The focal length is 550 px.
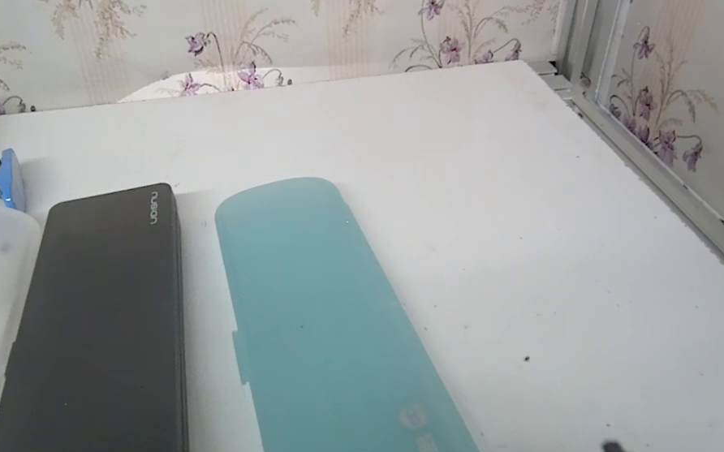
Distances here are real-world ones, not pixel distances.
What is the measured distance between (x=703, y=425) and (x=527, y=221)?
0.125 metres

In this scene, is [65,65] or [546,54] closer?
[65,65]

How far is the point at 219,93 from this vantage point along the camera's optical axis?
1.464 ft

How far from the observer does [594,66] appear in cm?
48.8

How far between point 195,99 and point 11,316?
8.95 inches

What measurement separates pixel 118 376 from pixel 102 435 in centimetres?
2.9

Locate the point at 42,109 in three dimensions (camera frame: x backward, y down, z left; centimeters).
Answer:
(-46.7, -10.0, 29.2)

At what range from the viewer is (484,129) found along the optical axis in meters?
0.410

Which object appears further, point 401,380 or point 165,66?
point 165,66

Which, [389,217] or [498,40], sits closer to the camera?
[389,217]

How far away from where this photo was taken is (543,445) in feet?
0.745

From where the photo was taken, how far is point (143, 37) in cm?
45.0

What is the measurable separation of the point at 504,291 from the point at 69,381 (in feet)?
0.686

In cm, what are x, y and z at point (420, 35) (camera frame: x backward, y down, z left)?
(-49.0, -16.3, -5.1)

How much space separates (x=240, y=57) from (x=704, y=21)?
14.02 inches

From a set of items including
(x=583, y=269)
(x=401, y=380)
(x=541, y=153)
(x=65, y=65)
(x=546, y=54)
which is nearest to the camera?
(x=401, y=380)

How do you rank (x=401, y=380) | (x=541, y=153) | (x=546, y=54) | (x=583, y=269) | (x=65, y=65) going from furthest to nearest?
(x=546, y=54)
(x=65, y=65)
(x=541, y=153)
(x=583, y=269)
(x=401, y=380)

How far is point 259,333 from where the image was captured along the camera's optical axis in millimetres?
260

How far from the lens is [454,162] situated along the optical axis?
374mm

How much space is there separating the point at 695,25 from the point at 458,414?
329 millimetres

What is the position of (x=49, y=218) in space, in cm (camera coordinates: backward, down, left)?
(-30.2, -0.4, 18.2)

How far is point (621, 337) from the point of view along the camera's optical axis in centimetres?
26.7

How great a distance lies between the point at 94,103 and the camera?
0.471 metres
